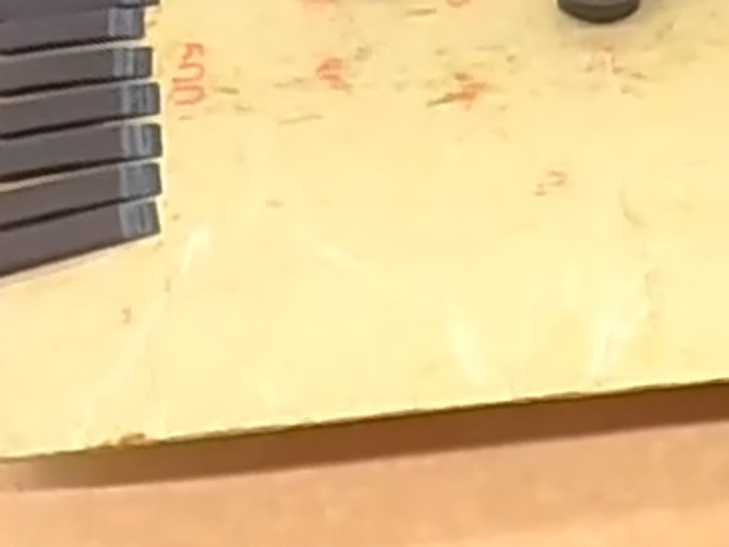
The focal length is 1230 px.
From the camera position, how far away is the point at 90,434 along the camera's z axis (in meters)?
0.302

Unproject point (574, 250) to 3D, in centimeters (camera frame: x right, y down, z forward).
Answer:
(5.2, -0.6, 29.9)

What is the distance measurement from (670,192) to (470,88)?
5.9 centimetres

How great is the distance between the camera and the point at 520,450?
30.8 cm

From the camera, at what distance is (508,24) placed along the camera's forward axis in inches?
12.66

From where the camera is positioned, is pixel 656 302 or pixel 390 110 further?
pixel 390 110

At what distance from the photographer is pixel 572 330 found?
0.954 ft

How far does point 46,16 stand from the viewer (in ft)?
1.127

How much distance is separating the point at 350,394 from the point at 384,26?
0.327ft

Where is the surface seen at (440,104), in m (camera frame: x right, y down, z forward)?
(0.020, -0.044, 0.318)

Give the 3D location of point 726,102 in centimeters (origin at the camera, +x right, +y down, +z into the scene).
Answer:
(9.2, -4.4, 30.5)

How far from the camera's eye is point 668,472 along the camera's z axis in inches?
11.84

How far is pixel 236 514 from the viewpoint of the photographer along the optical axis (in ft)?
1.032

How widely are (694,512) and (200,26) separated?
0.592 ft

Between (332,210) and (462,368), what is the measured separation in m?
0.053

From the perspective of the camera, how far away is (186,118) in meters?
0.328

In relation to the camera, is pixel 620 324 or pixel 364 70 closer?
pixel 620 324

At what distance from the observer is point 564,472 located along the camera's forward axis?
305 mm

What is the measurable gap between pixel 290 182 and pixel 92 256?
5.3cm

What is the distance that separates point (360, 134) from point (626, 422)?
100mm

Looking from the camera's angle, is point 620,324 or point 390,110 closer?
point 620,324
